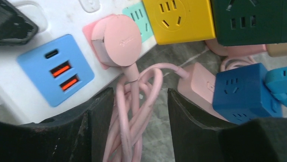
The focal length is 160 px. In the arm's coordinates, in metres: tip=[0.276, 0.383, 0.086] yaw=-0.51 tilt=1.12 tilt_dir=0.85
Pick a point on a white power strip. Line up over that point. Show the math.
White power strip: at (59, 4)
Where the gripper would land: (139, 91)
Error right in the image ≈ -0.069 m
Error up in the image ≈ 0.049 m
Image right, in the arm's axes = (cos(yaw), sin(yaw)) = (cos(-0.51), sin(-0.51)) = (0.873, -0.488)
Image up, in the arm's axes = (-sin(yaw), cos(yaw)) = (0.488, 0.873)
Move = error right · image right + error up · image up = -0.069 · (0.873, -0.488) + 0.049 · (0.488, 0.873) = (-0.036, 0.076) m
Target = tip + move = (0.276, 0.383) + (-0.036, 0.076) = (0.240, 0.459) m
Length of the move = √((-0.036)² + 0.076²) = 0.084 m
Lined up before the move (within 0.02 m)? 0.084 ≥ 0.02, so no
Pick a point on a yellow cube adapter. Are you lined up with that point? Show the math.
Yellow cube adapter: at (175, 10)
Where the gripper would land: (139, 91)
Error right in the image ≈ 0.018 m
Error up in the image ≈ 0.068 m
Image right, in the arm's axes = (cos(yaw), sin(yaw)) = (cos(-0.51), sin(-0.51)) = (0.873, -0.488)
Image up, in the arm's axes = (-sin(yaw), cos(yaw)) = (0.488, 0.873)
Move = error right · image right + error up · image up = 0.018 · (0.873, -0.488) + 0.068 · (0.488, 0.873) = (0.049, 0.051) m
Target = tip + move = (0.276, 0.383) + (0.049, 0.051) = (0.325, 0.434) m
Length of the move = √(0.049² + 0.051²) = 0.071 m
Lined up (within 0.02 m)? 0.071 ≥ 0.02, so no
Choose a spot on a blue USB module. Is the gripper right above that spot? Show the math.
Blue USB module: at (55, 70)
Where the gripper would land: (139, 91)
Error right in the image ≈ -0.067 m
Error up in the image ≈ 0.009 m
Image right, in the arm's axes = (cos(yaw), sin(yaw)) = (cos(-0.51), sin(-0.51)) = (0.873, -0.488)
Image up, in the arm's axes = (-sin(yaw), cos(yaw)) = (0.488, 0.873)
Move = error right · image right + error up · image up = -0.067 · (0.873, -0.488) + 0.009 · (0.488, 0.873) = (-0.054, 0.041) m
Target = tip + move = (0.276, 0.383) + (-0.054, 0.041) = (0.222, 0.424) m
Length of the move = √((-0.054)² + 0.041²) = 0.068 m
Lined up (within 0.02 m)? 0.068 ≥ 0.02, so no
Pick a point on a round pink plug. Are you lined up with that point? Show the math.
Round pink plug: at (116, 40)
Where the gripper would land: (139, 91)
Error right in the image ≈ -0.031 m
Error up in the image ≈ 0.032 m
Image right, in the arm's axes = (cos(yaw), sin(yaw)) = (cos(-0.51), sin(-0.51)) = (0.873, -0.488)
Image up, in the arm's axes = (-sin(yaw), cos(yaw)) = (0.488, 0.873)
Move = error right · image right + error up · image up = -0.031 · (0.873, -0.488) + 0.032 · (0.488, 0.873) = (-0.011, 0.043) m
Target = tip + move = (0.276, 0.383) + (-0.011, 0.043) = (0.265, 0.426) m
Length of the move = √((-0.011)² + 0.043²) = 0.044 m
Lined up (within 0.02 m)? 0.044 ≥ 0.02, so no
